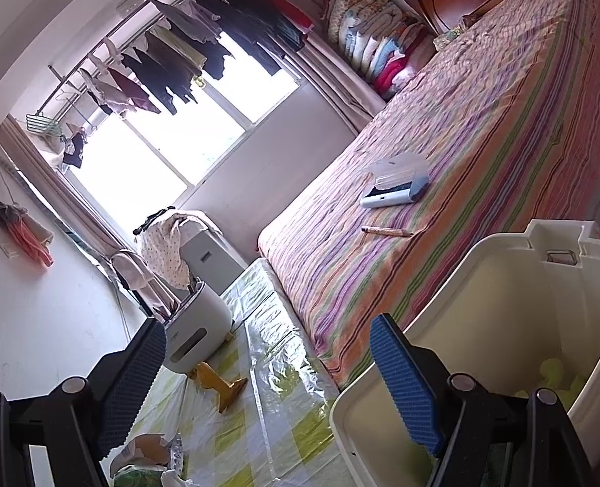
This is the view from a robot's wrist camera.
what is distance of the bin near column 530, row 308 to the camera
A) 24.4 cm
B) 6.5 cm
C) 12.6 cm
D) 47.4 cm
A
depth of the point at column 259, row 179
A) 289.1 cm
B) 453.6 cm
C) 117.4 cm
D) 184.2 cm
A
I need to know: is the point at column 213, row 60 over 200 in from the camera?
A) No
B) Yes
A
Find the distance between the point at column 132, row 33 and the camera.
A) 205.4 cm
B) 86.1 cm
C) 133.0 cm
A
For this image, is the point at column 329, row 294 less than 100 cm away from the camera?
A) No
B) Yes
B
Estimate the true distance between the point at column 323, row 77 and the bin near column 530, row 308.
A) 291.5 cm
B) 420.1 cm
A
